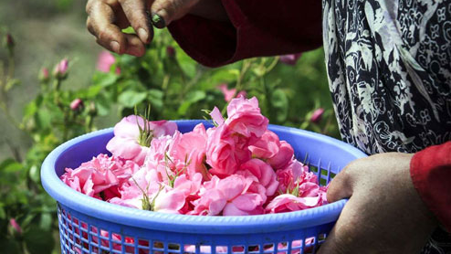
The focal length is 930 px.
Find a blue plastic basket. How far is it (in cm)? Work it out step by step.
Location: (189, 236)
Opposite edges: (60, 230), (337, 216)
Apparent size = sqrt((337 - 60)**2 + (230 - 216)**2) = 277 px
Physical size ~ 27.3 cm
Depth = focal length * physical size / apparent size = 930 * 27.3 / 277 = 91.7 cm
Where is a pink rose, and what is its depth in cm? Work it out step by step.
Location: (99, 174)
Opposite edges: (64, 182), (138, 166)
Apparent size = sqrt((138 - 64)**2 + (182 - 166)**2) = 76 px
Physical size ~ 8.3 cm
Depth = focal length * physical size / apparent size = 930 * 8.3 / 76 = 101.6 cm
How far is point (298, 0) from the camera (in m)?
1.239
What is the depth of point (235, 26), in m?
1.243
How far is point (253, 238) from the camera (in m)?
0.885
